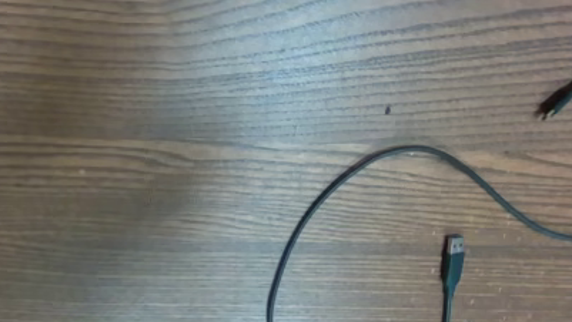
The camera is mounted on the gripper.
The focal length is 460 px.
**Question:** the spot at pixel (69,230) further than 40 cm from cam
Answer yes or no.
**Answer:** No.

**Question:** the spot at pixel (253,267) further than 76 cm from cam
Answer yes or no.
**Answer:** No.

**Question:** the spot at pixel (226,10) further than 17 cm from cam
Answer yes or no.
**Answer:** Yes.

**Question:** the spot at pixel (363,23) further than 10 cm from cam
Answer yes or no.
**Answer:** Yes.

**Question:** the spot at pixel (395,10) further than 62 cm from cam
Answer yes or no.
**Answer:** No.

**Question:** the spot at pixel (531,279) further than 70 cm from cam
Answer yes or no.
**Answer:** No.

